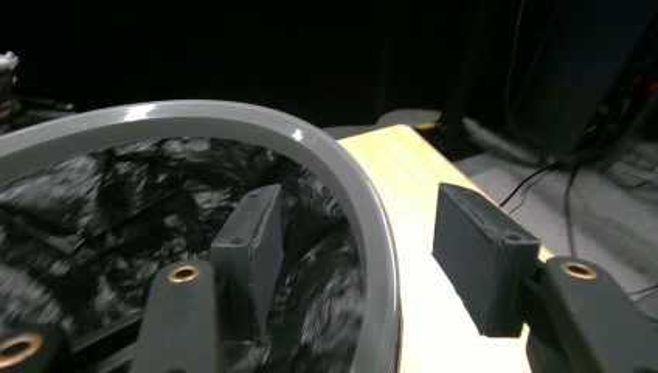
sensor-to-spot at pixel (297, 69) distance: 129 centimetres
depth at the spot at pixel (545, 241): 131 centimetres
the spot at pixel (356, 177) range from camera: 18 centimetres
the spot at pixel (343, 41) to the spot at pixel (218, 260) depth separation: 122 centimetres
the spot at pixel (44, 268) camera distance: 19 centimetres
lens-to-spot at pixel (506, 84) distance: 151 centimetres
